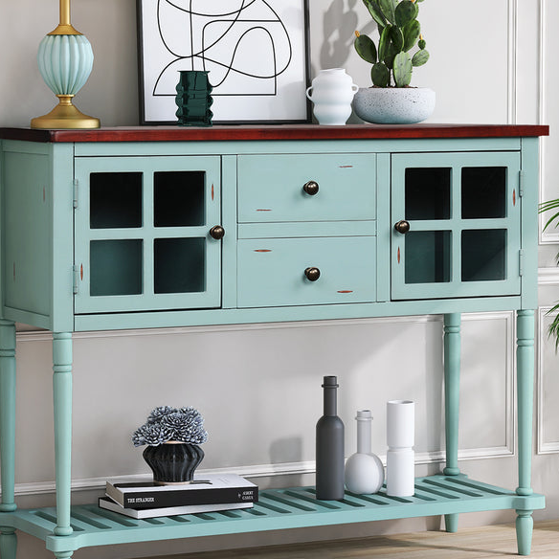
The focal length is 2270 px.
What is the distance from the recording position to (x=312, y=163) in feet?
18.2

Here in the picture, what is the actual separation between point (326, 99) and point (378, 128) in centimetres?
45

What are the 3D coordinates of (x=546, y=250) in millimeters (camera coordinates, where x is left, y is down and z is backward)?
(-808, -89, -6894)

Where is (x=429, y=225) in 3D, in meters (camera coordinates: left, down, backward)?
(-0.38, -0.14, -5.71)

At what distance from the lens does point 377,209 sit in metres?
5.65

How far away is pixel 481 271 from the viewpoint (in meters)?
5.84

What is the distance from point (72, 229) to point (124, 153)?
0.72 feet

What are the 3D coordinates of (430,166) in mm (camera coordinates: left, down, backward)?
(-379, -285, -5716)

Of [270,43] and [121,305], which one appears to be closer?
[121,305]

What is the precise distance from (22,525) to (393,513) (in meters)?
0.95

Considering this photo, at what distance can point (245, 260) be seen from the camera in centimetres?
544

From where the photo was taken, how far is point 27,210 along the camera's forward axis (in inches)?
216

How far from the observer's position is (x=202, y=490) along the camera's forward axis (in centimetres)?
572

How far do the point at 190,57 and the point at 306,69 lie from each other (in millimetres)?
375

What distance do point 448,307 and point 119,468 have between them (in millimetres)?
1025

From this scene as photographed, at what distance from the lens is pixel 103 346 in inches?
239

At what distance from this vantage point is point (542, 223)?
22.6 ft

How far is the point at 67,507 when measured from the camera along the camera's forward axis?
531 cm

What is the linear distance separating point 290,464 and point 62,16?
1.52 m
